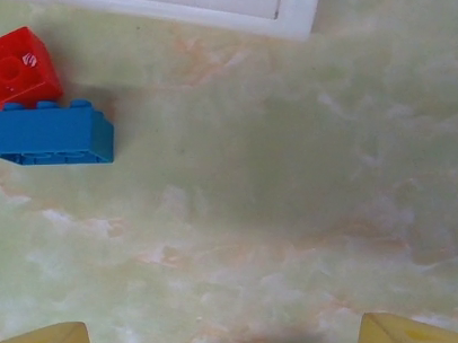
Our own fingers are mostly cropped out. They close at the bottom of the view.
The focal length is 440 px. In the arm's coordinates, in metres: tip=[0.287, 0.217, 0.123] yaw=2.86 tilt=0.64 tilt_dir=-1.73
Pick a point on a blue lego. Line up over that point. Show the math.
Blue lego: at (47, 134)
Spot straight below the gripper: (246, 294)
Gap right in the image ~ -0.082 m
Gap up in the image ~ 0.070 m
Image right, in the arm's axes = (cos(yaw), sin(yaw)) = (cos(2.86), sin(2.86)) = (-0.961, 0.278)
Image up, in the arm's axes = (-sin(yaw), cos(yaw)) = (-0.278, -0.961)
Move = gap right * image right + gap up * image up = -0.082 * (-0.961, 0.278) + 0.070 * (-0.278, -0.961) = (0.059, -0.090) m
Goal = tip + move = (0.287, 0.217) + (0.059, -0.090) = (0.346, 0.127) m
Length of the move = sqrt(0.059**2 + (-0.090)**2) = 0.108 m
Lined up before moving (within 0.02 m)? 0.108 >= 0.02, so no
